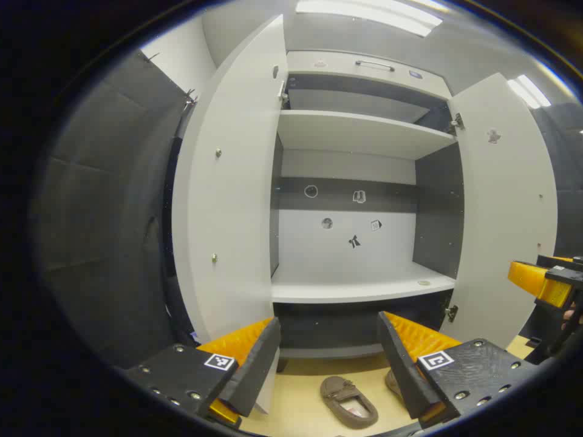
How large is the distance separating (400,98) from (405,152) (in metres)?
0.182

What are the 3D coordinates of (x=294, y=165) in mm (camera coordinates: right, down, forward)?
(4, -171, 541)

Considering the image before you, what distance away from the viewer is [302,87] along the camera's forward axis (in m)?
0.385

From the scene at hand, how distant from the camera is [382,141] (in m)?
0.405

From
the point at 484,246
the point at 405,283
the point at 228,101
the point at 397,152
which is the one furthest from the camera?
the point at 397,152

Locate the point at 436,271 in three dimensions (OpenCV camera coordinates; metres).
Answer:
(0.355, 0.151, 0.365)

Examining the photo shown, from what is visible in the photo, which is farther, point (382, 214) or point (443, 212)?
point (382, 214)

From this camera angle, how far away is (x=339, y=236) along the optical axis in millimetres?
517

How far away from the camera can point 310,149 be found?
52.5 centimetres

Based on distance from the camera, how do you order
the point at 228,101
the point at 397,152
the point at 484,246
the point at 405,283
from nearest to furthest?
the point at 228,101 < the point at 484,246 < the point at 405,283 < the point at 397,152

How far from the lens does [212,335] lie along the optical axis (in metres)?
0.108

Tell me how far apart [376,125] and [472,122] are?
228 mm

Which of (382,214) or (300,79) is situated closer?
(300,79)

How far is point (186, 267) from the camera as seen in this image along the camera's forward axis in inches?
4.00

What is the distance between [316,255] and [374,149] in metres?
0.372

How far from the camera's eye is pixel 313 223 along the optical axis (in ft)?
1.728

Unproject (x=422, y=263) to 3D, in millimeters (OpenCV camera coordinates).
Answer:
(360, 144, 437)

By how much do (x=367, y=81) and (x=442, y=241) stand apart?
1.572 feet

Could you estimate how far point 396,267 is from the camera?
0.440 meters

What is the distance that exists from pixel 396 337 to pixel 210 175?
7.02 inches

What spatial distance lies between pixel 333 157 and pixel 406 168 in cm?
23.2

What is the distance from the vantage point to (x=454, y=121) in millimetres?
272

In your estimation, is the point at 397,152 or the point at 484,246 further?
the point at 397,152
